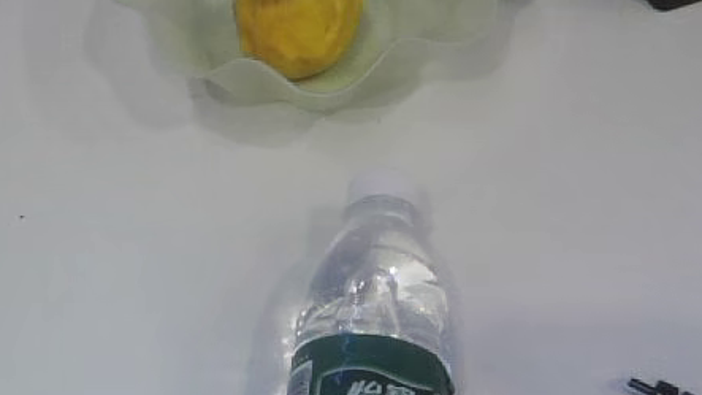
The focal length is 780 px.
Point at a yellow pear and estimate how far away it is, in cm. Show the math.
Location: (300, 7)
Opposite edges: (235, 15), (360, 15)
Size in pixels = 360 - 235 = 125 px
Real size ≈ 6.5 cm
Depth = focal length * real size / size in pixels = 780 * 6.5 / 125 = 40.6 cm
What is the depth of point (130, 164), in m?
0.418
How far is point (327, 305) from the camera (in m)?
0.298
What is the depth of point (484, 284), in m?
0.351
